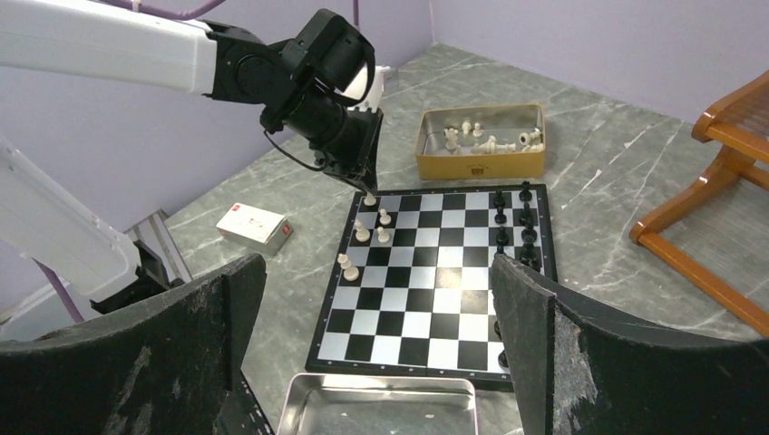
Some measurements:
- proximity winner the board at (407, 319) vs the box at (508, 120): the board
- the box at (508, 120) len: 205 mm
